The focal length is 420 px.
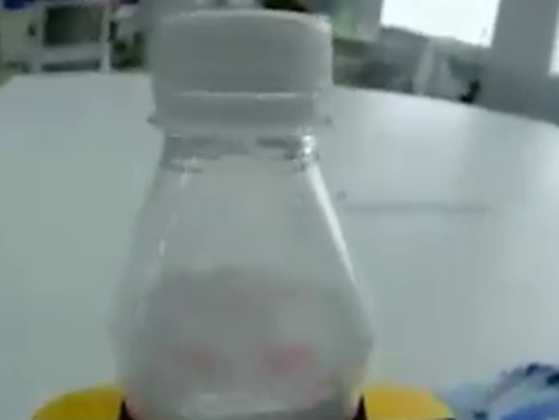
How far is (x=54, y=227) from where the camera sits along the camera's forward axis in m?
0.307

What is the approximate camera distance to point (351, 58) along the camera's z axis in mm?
3131

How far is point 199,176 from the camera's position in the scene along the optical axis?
0.073 metres

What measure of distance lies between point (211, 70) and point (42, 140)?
0.494 meters

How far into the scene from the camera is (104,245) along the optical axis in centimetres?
29.9

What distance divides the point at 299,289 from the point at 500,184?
589mm

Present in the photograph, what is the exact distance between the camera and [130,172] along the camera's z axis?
418 mm

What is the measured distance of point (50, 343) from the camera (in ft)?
0.676

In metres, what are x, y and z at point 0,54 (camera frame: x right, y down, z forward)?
(-2.151, -1.234, 2.624)

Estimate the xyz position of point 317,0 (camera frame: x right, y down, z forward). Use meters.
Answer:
(0.581, -2.863, 5.323)

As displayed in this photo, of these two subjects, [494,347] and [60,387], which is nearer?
[60,387]

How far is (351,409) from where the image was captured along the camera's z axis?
0.088m

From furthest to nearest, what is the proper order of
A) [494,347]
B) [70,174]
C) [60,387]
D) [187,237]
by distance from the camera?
[70,174] > [494,347] > [60,387] > [187,237]

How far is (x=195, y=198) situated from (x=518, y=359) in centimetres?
27.6

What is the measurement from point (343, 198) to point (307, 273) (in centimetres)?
36.3

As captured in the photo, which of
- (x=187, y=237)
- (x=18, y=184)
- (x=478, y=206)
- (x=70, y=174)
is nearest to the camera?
(x=187, y=237)

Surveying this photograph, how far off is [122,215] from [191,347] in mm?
291

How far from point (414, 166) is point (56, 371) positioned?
502mm

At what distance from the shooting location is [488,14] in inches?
109.91

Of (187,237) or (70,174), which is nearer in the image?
(187,237)

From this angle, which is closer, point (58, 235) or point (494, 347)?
point (494, 347)

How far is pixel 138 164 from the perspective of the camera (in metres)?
0.437

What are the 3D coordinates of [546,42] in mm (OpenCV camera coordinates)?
(1859, -1114, 2311)
